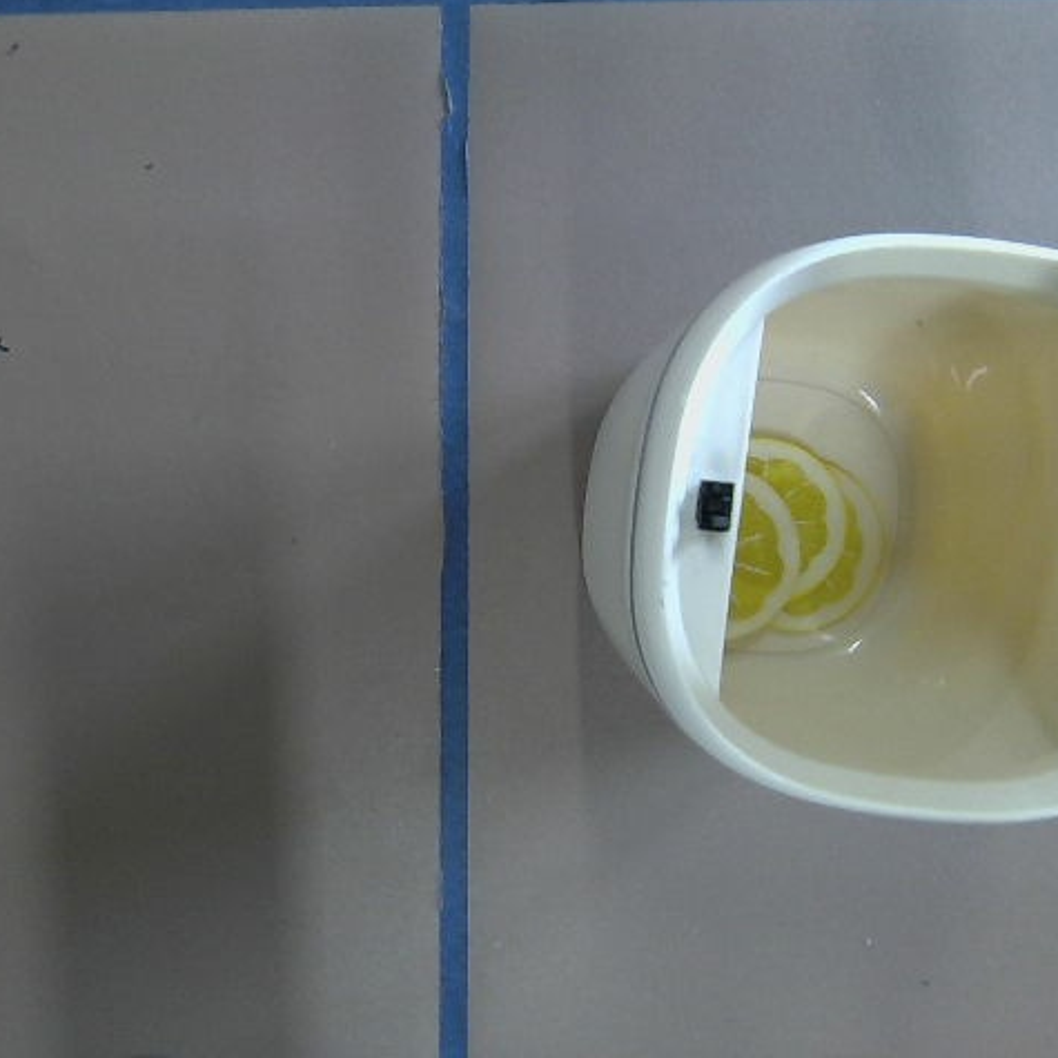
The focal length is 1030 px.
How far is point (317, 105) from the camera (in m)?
0.37
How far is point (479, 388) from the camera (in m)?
0.37
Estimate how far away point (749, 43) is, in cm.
36.6
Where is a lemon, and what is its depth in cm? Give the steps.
Pixel: (767, 544)
Edge pixels: (759, 628), (776, 491)
Apparent size = √((776 - 759)² + (628 - 491)²) = 138 px
True size ≈ 4.9 cm
Depth = focal length · true size / apparent size = 1030 · 4.9 / 138 = 36.6 cm
